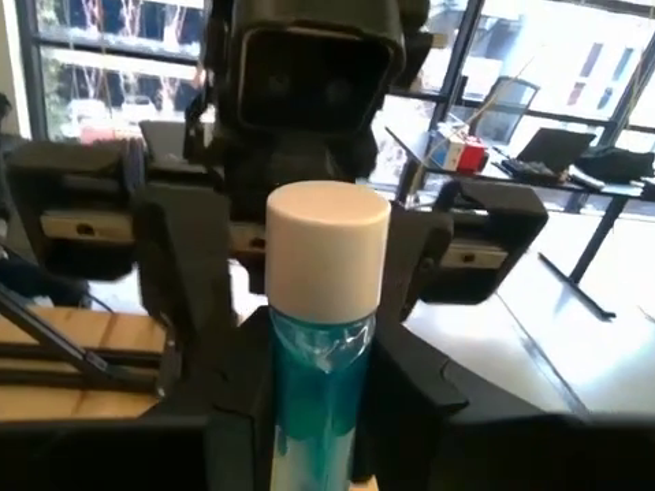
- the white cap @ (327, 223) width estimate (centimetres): 2
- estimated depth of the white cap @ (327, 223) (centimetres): 7
